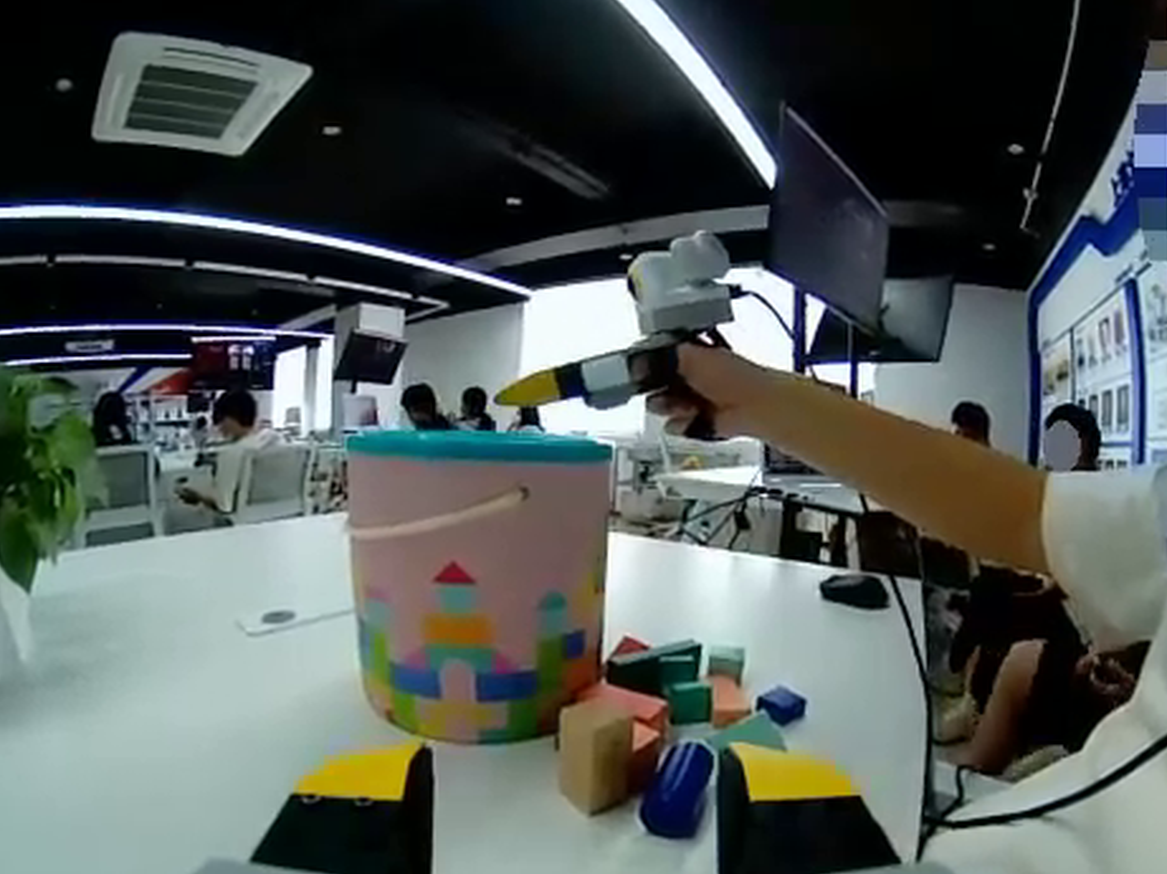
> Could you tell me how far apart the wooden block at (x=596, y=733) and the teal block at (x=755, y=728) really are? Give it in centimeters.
14.2 cm.
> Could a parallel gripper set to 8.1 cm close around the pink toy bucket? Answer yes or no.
No.
